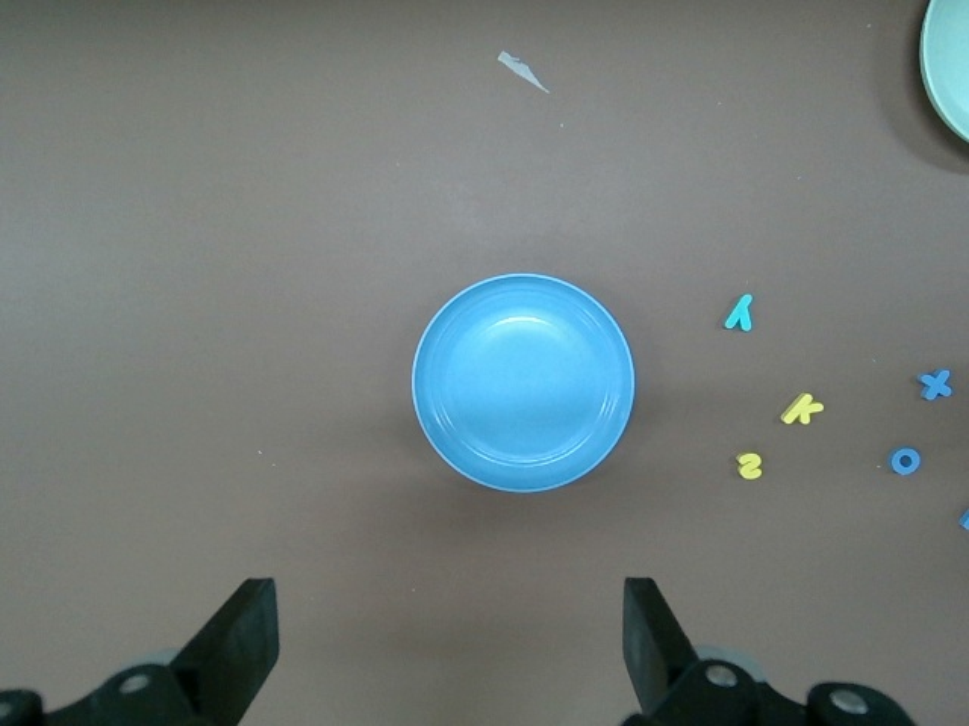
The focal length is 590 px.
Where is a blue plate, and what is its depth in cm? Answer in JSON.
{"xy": [523, 363], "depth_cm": 53.9}
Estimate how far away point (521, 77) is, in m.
0.513
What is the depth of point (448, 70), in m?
0.515
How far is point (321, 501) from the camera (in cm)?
57.3
